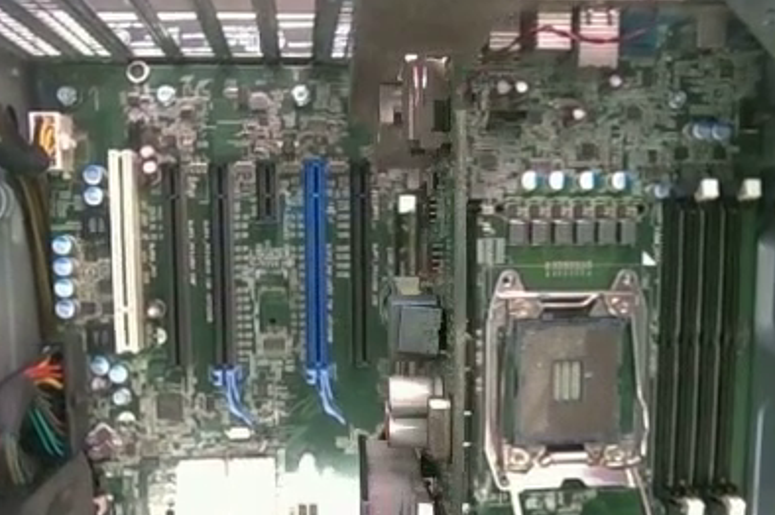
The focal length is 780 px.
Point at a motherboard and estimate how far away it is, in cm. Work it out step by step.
Position in the image: (270, 293)
Edge pixels: (75, 330), (750, 324)
Span in the image = √((750 − 75)² + (330 − 324)²) = 675 px
Actual span ≈ 31.0 cm
Distance = focal length × actual span ÷ span in the image = 780 × 31.0 ÷ 675 = 35.8 cm
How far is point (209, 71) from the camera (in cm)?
33.6
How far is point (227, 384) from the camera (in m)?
0.343
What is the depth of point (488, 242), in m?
0.350
